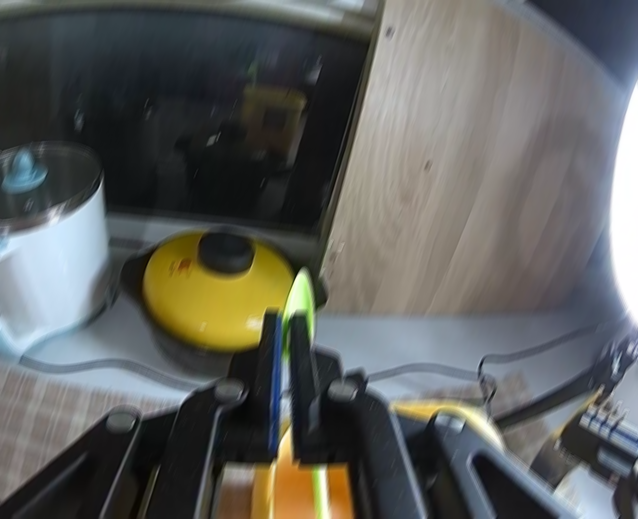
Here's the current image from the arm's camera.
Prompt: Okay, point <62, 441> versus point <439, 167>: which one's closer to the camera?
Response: Point <62, 441>.

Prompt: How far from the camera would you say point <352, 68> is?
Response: 361 millimetres.

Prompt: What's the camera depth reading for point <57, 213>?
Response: 217 millimetres.

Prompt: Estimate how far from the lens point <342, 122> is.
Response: 405 millimetres.

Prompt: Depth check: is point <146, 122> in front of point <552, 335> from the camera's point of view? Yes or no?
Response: Yes.

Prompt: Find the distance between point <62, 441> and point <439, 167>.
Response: 453 millimetres.

